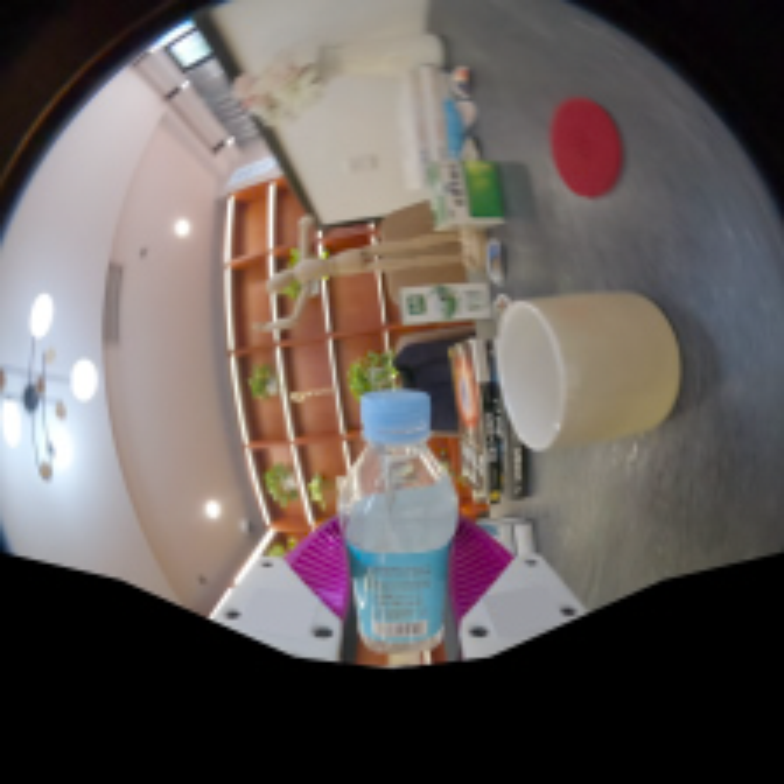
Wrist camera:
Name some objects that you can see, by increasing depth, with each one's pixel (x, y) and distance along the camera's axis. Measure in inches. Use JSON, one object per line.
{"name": "white cup", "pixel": [575, 369], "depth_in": 4.3}
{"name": "green and white box", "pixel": [463, 194], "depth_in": 11.4}
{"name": "green and white box", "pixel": [435, 302], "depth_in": 16.1}
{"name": "green potted plant", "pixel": [376, 372], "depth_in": 89.9}
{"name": "green potted plant", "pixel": [264, 383], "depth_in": 92.2}
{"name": "green potted plant", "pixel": [278, 481], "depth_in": 93.7}
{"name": "green potted plant", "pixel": [320, 484], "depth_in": 97.3}
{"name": "wooden shelf", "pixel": [316, 421], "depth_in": 99.4}

